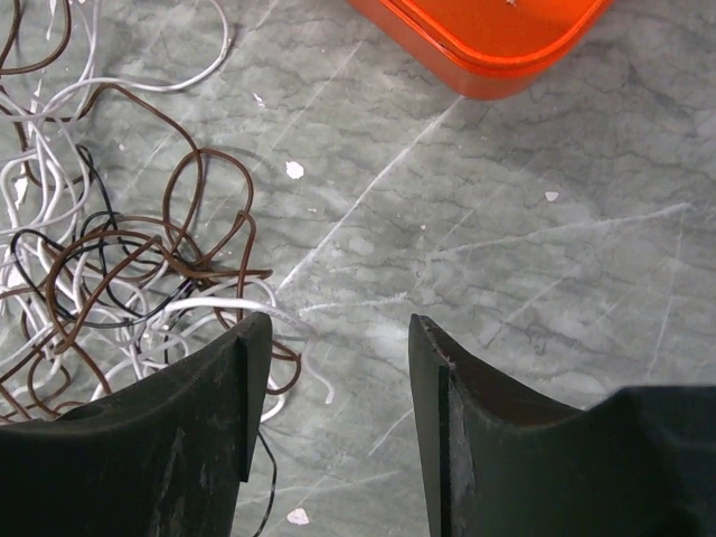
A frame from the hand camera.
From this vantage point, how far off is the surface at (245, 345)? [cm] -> 11.7cm
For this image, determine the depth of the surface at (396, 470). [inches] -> 8.4in
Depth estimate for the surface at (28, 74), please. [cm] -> 20.3cm
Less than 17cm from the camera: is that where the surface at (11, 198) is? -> nope
